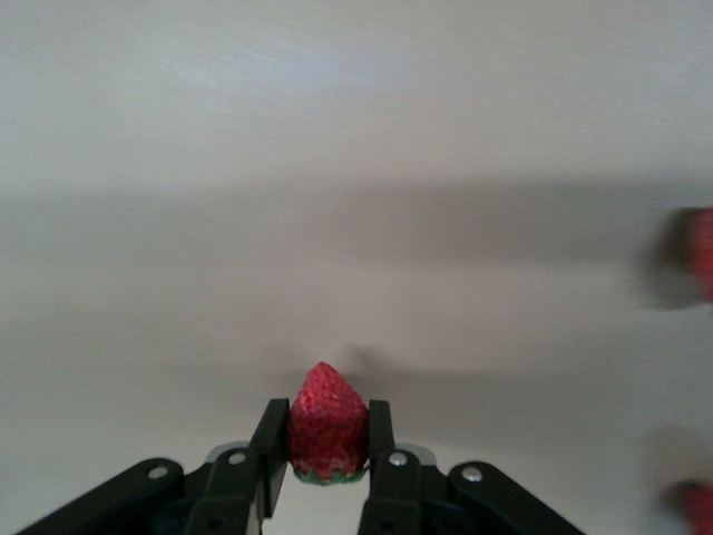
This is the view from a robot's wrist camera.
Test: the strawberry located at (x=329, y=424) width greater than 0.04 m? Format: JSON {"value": false}
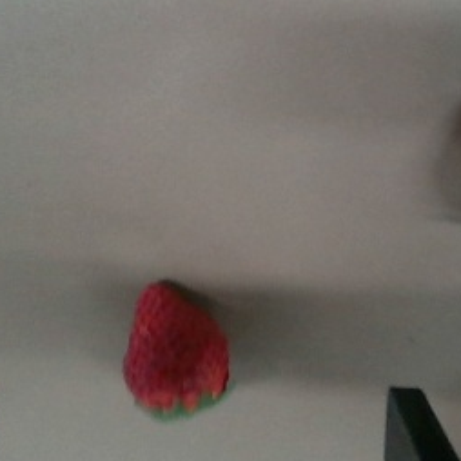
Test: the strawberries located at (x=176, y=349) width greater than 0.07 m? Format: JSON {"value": false}
